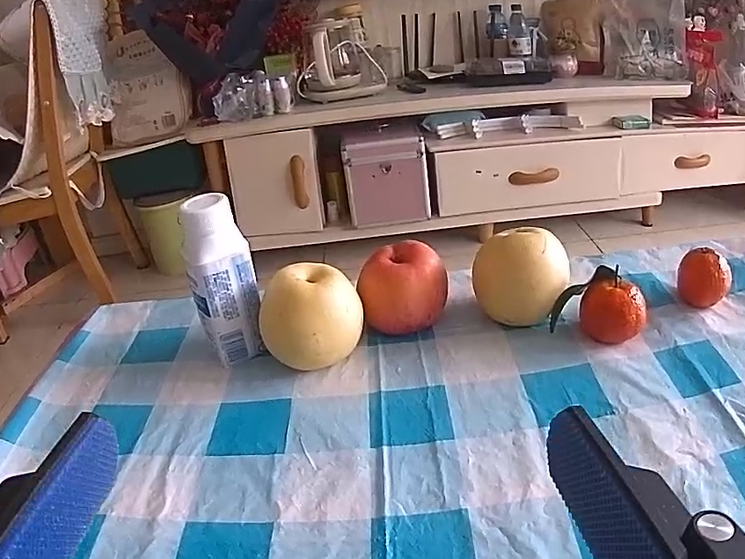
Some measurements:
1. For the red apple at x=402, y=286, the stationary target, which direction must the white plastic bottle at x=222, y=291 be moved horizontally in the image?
Right.
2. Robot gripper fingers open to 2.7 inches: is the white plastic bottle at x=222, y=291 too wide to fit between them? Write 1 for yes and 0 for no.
0
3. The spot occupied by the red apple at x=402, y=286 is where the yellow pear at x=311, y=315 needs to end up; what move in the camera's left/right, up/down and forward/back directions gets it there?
Right 2.7 inches, up 0.8 inches, forward 1.2 inches.
